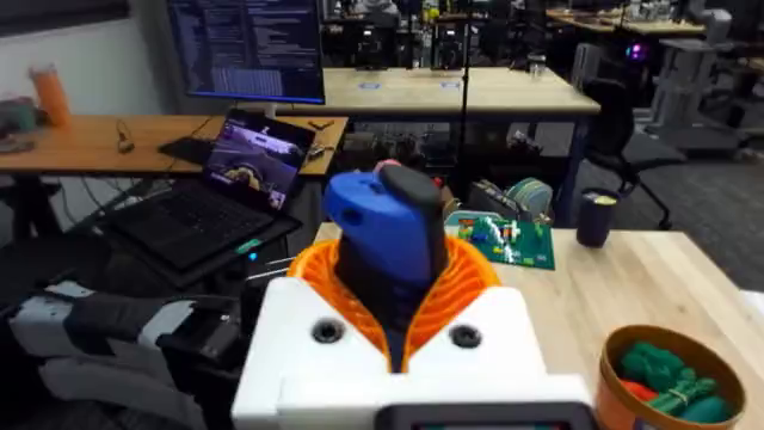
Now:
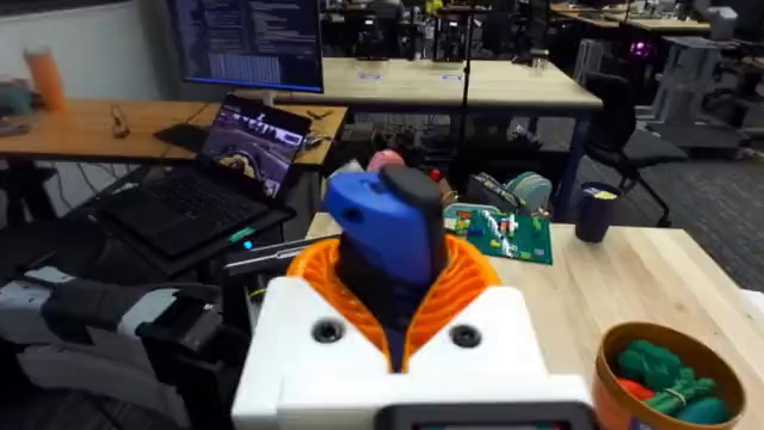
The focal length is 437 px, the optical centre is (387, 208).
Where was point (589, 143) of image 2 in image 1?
[588, 148]
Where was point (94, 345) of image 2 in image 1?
[115, 357]
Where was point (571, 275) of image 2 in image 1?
[573, 279]
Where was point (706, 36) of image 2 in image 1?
[701, 38]
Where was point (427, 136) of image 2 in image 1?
[428, 144]
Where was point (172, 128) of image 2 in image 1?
[176, 142]
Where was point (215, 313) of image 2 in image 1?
[232, 323]
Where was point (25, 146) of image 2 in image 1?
[30, 162]
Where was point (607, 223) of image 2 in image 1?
[607, 228]
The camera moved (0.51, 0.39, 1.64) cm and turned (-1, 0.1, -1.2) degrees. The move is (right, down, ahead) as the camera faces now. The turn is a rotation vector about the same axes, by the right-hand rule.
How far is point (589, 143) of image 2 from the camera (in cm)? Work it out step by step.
Same point in image 1: (588, 148)
Lens distortion: small
Corrected for the turn = (588, 148) rotated by (1, -0.1, 1.2) degrees = (589, 144)
Disparity in y = 144 - 143 = 1 px, too small to triangulate
Estimated depth ≈ 235.2 cm
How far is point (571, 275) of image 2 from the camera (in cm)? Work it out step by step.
Same point in image 1: (573, 279)
Lens distortion: small
Corrected for the turn = (573, 279) rotated by (1, -0.1, 1.2) degrees = (570, 275)
Disparity in x = 570 - 571 = -1 px, too small to triangulate
Estimated depth ≈ 75.4 cm
